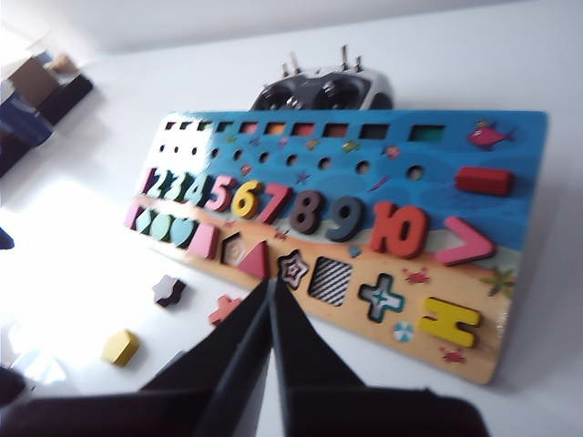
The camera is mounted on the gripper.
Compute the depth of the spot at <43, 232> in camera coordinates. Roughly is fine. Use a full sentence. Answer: From the lens, the spot at <43, 232> is about 67 cm away.
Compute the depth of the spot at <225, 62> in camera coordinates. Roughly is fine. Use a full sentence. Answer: From the lens, the spot at <225, 62> is about 79 cm away.
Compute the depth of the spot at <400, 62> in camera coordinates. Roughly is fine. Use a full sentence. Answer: From the lens, the spot at <400, 62> is about 51 cm away.
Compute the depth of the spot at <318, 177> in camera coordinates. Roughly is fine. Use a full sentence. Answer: From the lens, the spot at <318, 177> is about 36 cm away.
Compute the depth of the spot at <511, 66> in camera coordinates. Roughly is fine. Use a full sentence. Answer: From the lens, the spot at <511, 66> is about 41 cm away.
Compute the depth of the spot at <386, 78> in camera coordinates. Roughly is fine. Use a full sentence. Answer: From the lens, the spot at <386, 78> is about 40 cm away.
